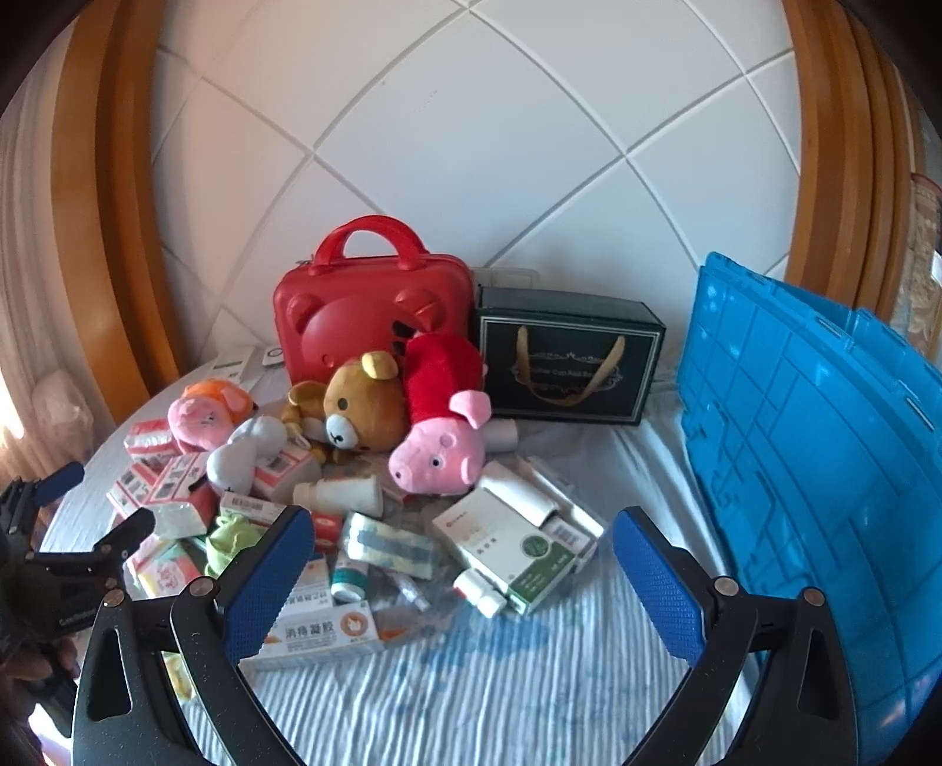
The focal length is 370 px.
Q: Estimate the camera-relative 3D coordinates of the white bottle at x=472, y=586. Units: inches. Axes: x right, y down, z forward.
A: 0.4, 6.9, 12.5
